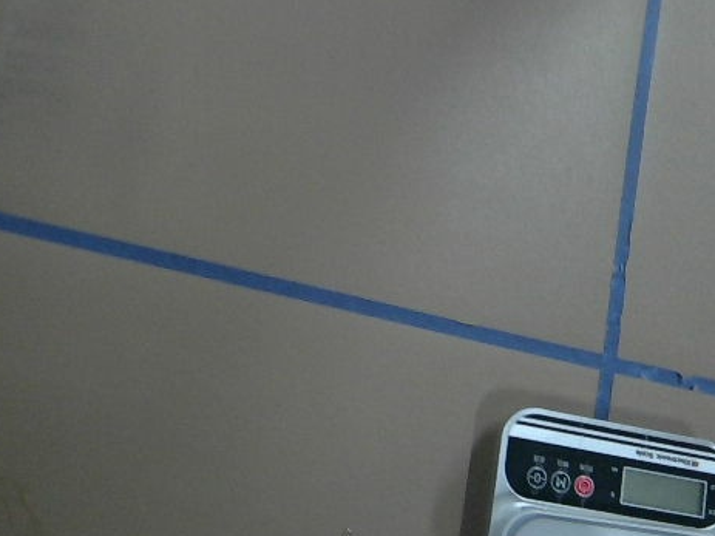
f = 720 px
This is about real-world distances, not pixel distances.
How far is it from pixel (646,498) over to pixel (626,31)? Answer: 0.301 m
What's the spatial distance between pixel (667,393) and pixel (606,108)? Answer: 0.188 m
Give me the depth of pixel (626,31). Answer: 0.494 m
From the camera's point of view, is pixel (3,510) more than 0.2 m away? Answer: Yes
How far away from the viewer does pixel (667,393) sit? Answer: 0.461 m
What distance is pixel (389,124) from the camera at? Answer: 0.453 m
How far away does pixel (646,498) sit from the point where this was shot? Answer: 0.426 m
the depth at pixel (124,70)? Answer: 0.426 m
